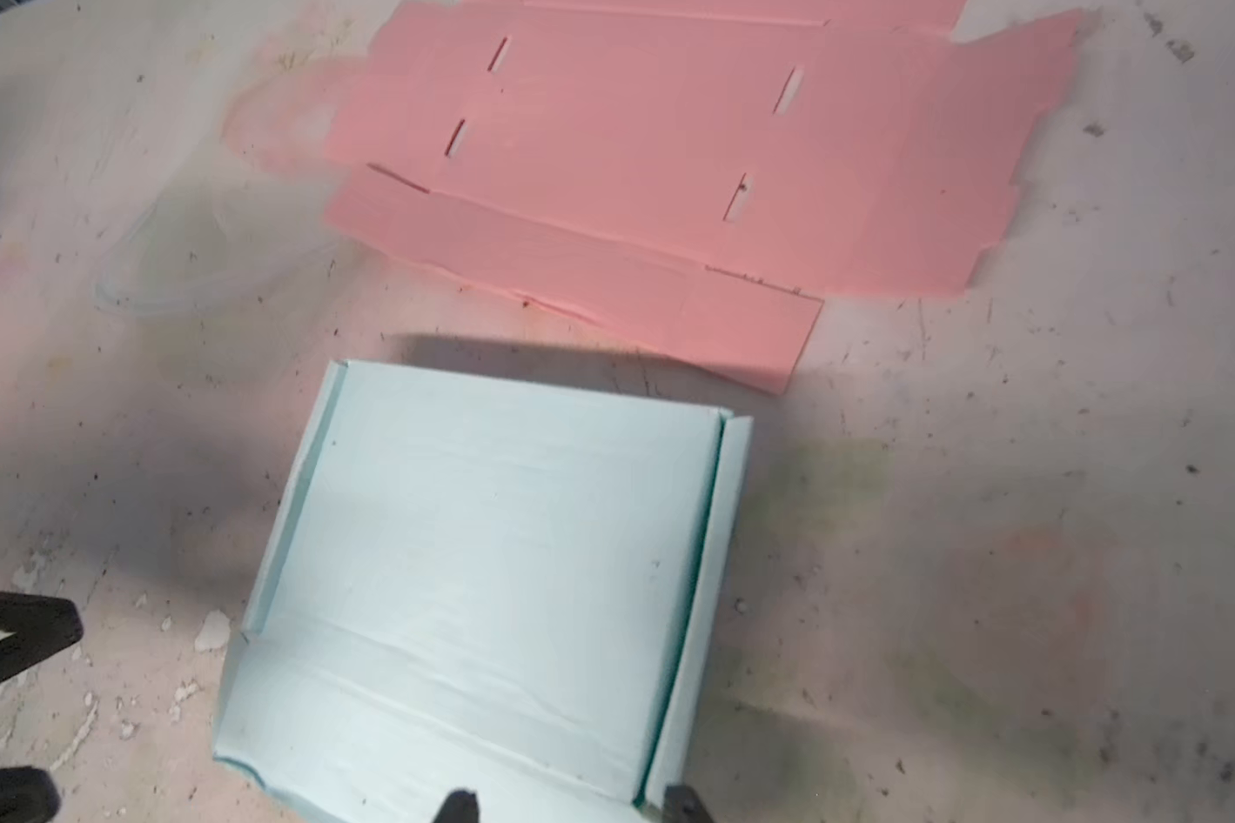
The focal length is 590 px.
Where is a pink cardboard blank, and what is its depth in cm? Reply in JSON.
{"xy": [706, 317], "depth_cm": 21.9}
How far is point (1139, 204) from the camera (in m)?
0.179
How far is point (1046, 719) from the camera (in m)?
0.158
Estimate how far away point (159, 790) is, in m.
0.261
